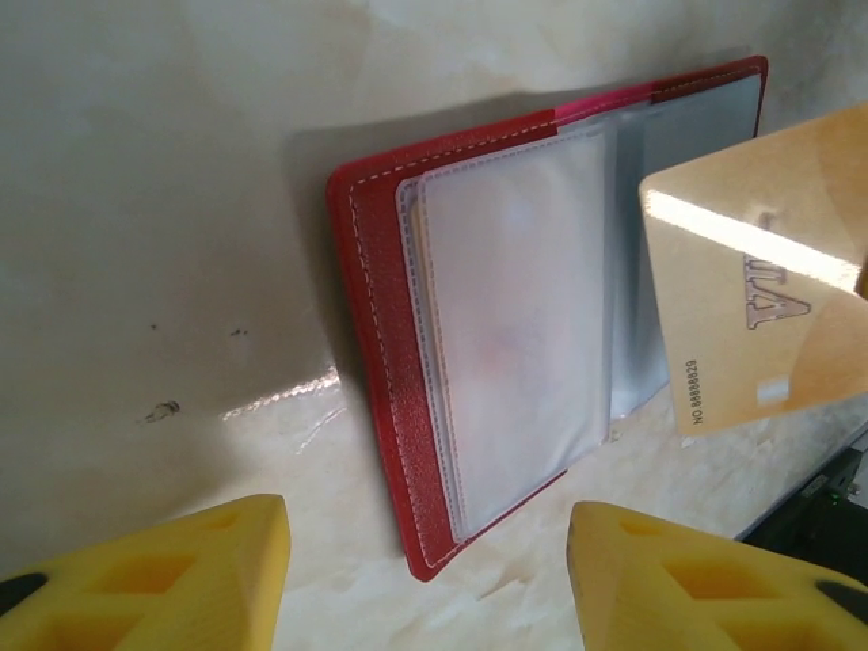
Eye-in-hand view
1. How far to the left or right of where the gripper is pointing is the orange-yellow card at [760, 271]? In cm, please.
The sideways correction needed to align the end effector with the orange-yellow card at [760, 271] is 8.2 centimetres right.
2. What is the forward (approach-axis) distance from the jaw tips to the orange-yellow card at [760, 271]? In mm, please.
Projected onto the approach axis, the distance from the fingertips to the orange-yellow card at [760, 271] comes to 56 millimetres.
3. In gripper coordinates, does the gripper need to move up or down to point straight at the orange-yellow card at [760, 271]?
In gripper coordinates, the vertical direction toward the orange-yellow card at [760, 271] is up.
